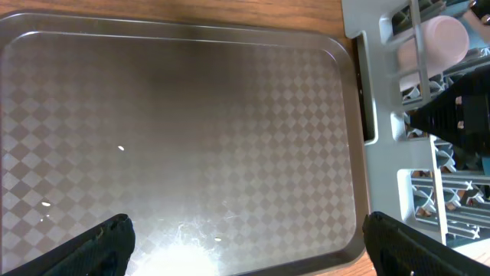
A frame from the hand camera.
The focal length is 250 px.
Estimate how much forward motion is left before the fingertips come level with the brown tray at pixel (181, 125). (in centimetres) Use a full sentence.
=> The forward offset of the brown tray at pixel (181, 125) from the gripper's fingertips along the gripper's pointing direction is 18.3 centimetres.
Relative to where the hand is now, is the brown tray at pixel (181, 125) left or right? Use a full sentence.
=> The brown tray at pixel (181, 125) lies to the gripper's left.
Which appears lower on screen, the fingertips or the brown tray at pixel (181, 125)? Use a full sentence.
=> The fingertips are lower in the image.
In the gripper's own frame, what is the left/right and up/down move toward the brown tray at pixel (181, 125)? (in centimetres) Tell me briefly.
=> It's 7.3 centimetres left and 3.6 centimetres down.
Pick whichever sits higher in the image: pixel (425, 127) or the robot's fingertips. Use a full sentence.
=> Pixel (425, 127) is higher in the image.
